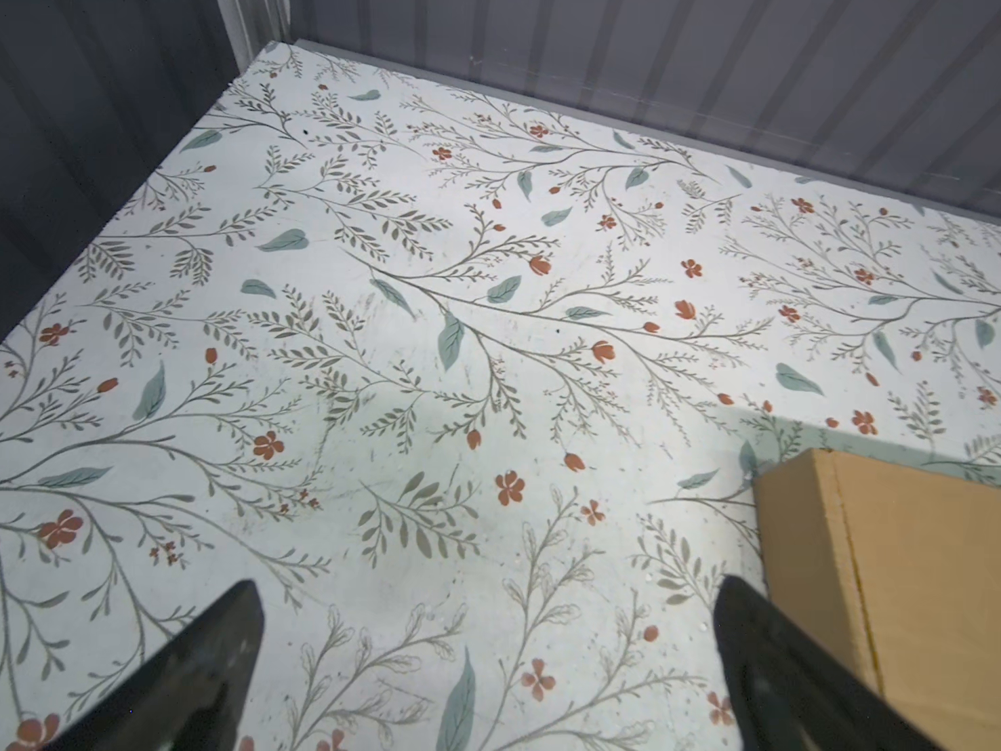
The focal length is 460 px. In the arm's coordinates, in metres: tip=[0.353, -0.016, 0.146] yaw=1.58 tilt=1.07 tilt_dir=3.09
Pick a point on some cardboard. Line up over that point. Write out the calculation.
Cardboard: at (962, 588)
Going straight down, the gripper lands at: (449, 649)
Error right in the image ≈ 0.213 m
Error up in the image ≈ 0.016 m
Image right, in the arm's axes = (cos(yaw), sin(yaw)) = (cos(1.58), sin(1.58)) = (-0.009, 1.000)
Image up, in the arm's axes = (-sin(yaw), cos(yaw)) = (-1.000, -0.009)
Move = error right * image right + error up * image up = 0.213 * (-0.009, 1.000) + 0.016 * (-1.000, -0.009) = (-0.018, 0.213) m
Goal = tip + move = (0.353, -0.016) + (-0.018, 0.213) = (0.335, 0.197) m
Distance to move = sqrt((-0.018)^2 + 0.213^2) = 0.214 m
Lined up before the move (within 0.02 m)? 0.214 >= 0.02, so no
